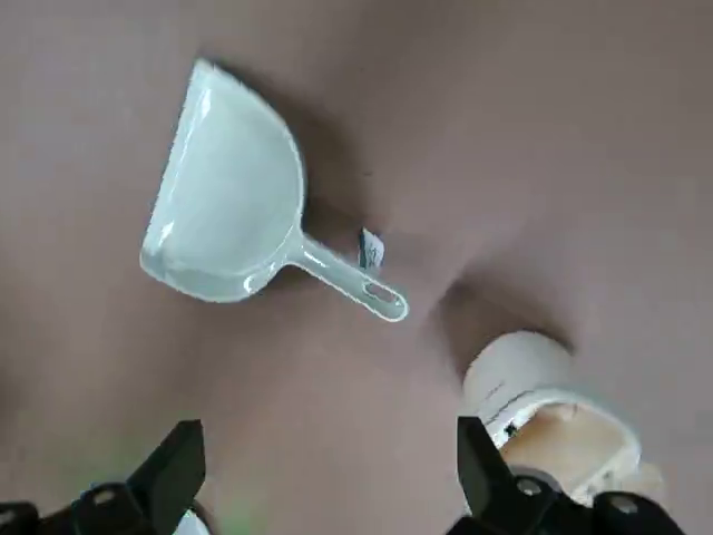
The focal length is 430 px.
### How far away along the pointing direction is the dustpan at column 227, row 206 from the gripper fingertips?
The dustpan at column 227, row 206: 0.330 metres.

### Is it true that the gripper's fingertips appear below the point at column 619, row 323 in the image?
Yes.

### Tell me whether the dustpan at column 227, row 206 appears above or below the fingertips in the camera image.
In the camera image, the dustpan at column 227, row 206 is above the fingertips.

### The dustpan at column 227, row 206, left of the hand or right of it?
The answer is left.

